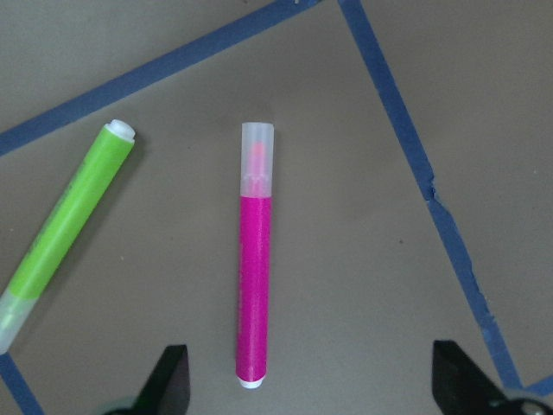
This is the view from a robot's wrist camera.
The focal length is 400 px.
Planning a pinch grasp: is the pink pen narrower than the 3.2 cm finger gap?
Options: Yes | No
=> Yes
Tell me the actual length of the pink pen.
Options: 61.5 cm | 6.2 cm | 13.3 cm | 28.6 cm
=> 13.3 cm
